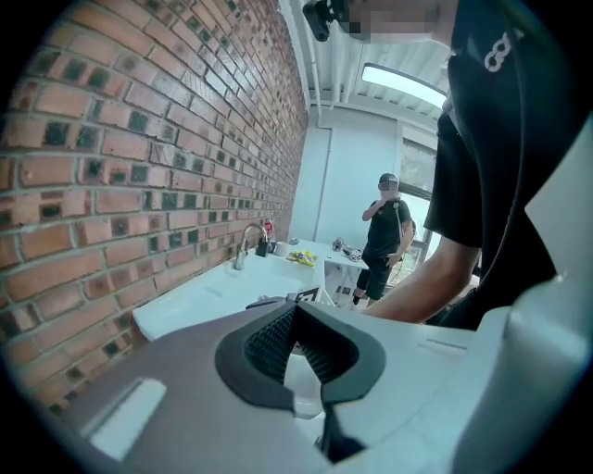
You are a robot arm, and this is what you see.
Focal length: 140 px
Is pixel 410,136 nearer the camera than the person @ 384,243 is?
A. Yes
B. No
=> B
